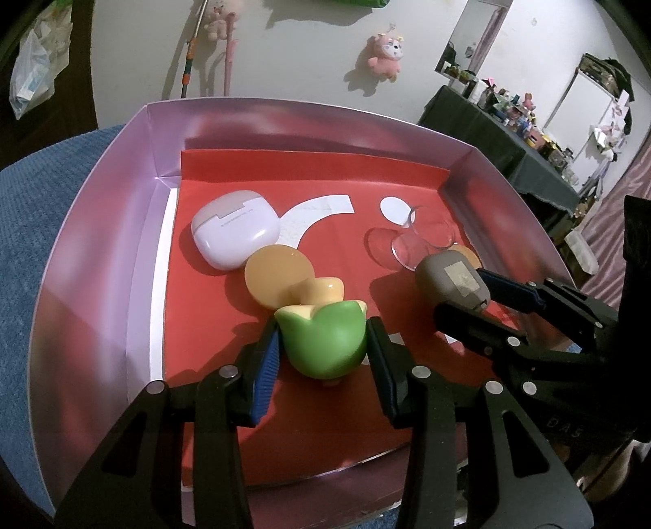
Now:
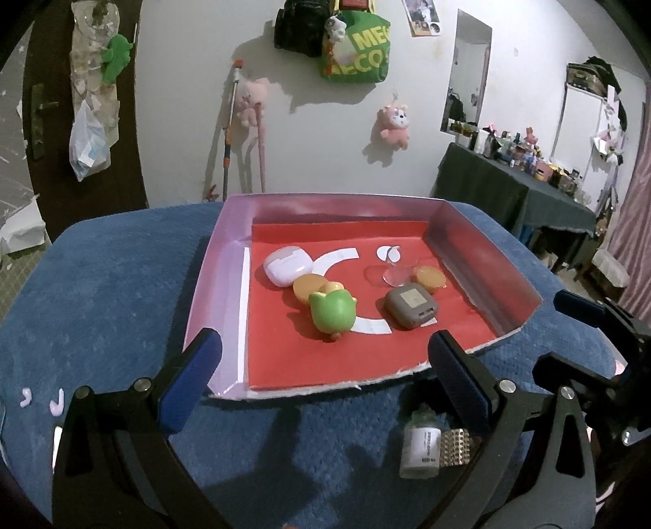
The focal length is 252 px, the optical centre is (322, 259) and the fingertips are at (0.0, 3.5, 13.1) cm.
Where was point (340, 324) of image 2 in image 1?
[342, 366]
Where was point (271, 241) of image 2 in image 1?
[214, 179]
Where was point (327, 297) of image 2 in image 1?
[316, 320]
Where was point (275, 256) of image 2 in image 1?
[213, 210]
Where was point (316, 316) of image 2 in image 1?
[294, 351]
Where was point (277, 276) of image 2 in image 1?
[214, 250]
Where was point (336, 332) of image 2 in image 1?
[334, 379]
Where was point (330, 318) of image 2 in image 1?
[322, 357]
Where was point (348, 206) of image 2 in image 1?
[337, 130]
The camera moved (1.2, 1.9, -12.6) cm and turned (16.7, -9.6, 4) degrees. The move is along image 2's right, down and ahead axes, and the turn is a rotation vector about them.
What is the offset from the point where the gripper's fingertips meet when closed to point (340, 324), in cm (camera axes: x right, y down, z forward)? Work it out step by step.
Match in image 1: (342, 366)
Lens distortion: small
Without the rotation = (342, 366) rotated by (-16.7, 9.6, -4) degrees = (407, 471)
Parallax in y = 471 - 324 = 147 px
Pixels from centre = 471 - 259 = 212 px
Depth = (focal length × move down - pixels from centre × move ahead) / parallax = (252 × 1.9 - 212 × (-12.6)) / 147 = (478.8 - (-2671.2)) / 147 = 3150 / 147 = 21.4 cm
Right of the camera ≈ 1.6 cm
Down from the camera ≈ 5.7 cm
Offset = (right, down, depth) - fingertips = (1.6, 5.7, 21.4) - (0.0, 3.5, 13.1) = (1.6, 2.2, 8.3) cm
Is that point where the fingertips would close? no
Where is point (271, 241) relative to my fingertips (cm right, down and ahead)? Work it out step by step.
Match in image 1: (214, 179)
Lens distortion: too large to triangulate
Depth by eye ≈ 32.4 cm
Right of the camera = (x - centre x) × depth / focal length = (271 - 322) × 32.4 / 252 = -6.6 cm
Down from the camera = (y - centre y) × depth / focal length = (241 - 259) × 32.4 / 252 = -2.3 cm
Offset = (right, down, depth) - fingertips = (-6.6, -2.3, 32.4) - (0.0, 3.5, 13.1) = (-6.6, -5.8, 19.3) cm
Is that point where the fingertips would close? no
